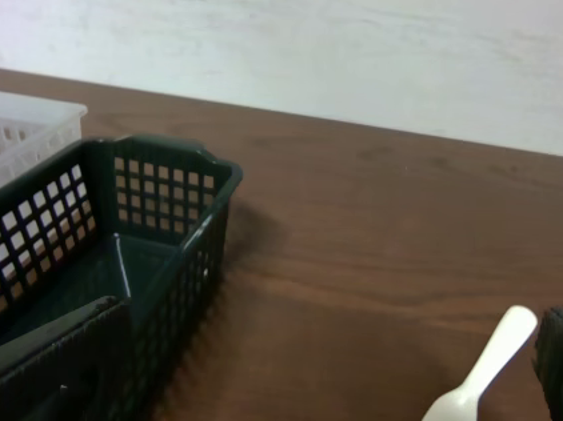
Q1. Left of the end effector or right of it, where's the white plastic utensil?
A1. right

